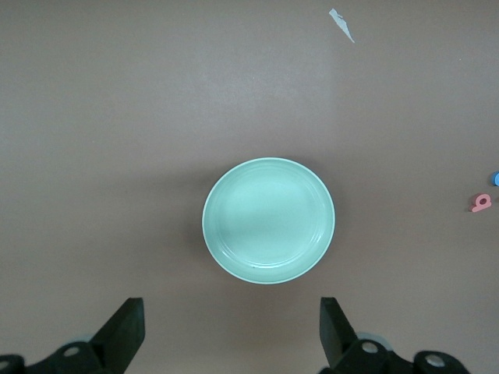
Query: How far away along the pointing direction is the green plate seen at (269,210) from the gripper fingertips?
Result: 30.4 centimetres
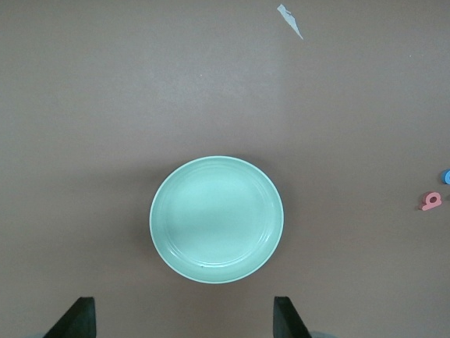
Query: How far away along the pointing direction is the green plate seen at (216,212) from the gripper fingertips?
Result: 30.0 centimetres
